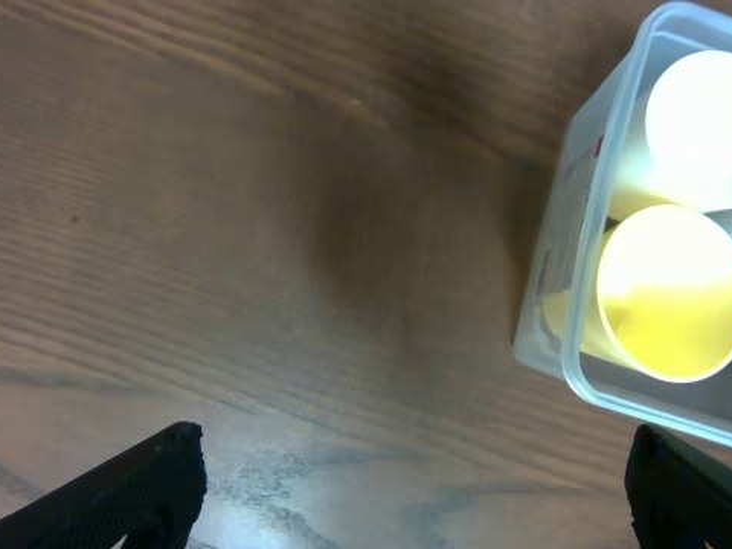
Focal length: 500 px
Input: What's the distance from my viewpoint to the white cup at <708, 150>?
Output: Its depth is about 22.9 cm.
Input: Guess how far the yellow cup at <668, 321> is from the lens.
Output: Depth: 26.7 cm.
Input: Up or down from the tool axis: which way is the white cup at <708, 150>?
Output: It's up.
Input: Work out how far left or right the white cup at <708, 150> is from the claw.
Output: For the white cup at <708, 150>: 13.9 cm right.
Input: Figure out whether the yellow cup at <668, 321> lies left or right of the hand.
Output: Right, I think.
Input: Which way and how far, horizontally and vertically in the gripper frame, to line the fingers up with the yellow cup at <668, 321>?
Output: Go 14.0 cm right and 6.8 cm down.
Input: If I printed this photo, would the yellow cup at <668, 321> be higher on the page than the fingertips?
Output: Yes.
